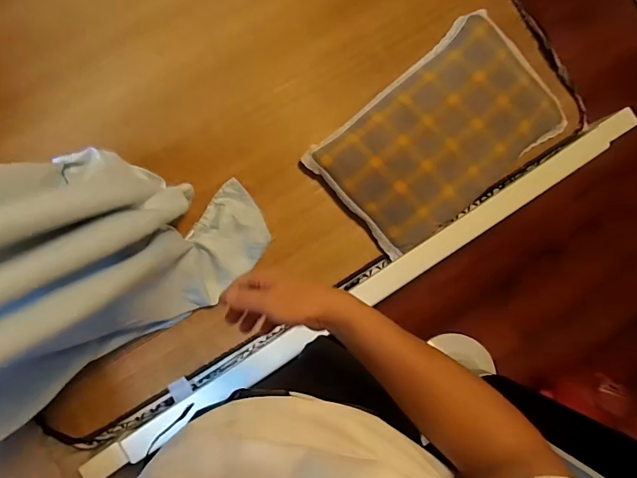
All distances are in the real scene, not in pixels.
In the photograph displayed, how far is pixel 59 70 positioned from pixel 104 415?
789 mm

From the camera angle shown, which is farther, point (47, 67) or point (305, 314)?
point (47, 67)

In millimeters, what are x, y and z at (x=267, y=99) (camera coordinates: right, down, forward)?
(-125, -337, 999)

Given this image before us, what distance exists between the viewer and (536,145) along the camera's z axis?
42.36 inches

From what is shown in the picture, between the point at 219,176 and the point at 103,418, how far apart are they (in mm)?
606

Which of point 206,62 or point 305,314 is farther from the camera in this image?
point 206,62

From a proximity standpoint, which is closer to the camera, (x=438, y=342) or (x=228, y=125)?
(x=228, y=125)

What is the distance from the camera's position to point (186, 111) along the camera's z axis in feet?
3.166

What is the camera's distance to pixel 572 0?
5.546 feet

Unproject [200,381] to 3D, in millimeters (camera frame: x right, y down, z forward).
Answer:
(-268, 322, 930)

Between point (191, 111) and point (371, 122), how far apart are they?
0.420 m

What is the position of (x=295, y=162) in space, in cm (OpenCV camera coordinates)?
(-5.7, -18.3, 99.9)

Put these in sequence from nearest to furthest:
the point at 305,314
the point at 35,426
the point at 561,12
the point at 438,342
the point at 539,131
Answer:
the point at 305,314, the point at 35,426, the point at 539,131, the point at 438,342, the point at 561,12

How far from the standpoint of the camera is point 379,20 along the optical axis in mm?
1092

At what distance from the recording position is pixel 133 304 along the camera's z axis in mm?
753

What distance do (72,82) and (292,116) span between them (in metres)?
0.512

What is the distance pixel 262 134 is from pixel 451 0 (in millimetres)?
602

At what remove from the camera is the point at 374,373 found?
17.34 inches

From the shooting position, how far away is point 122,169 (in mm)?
781

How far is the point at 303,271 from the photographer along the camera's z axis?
1.000 m

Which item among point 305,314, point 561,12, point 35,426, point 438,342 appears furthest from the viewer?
point 561,12

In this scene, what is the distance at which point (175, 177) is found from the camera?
96.9cm

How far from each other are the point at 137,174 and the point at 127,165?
30mm
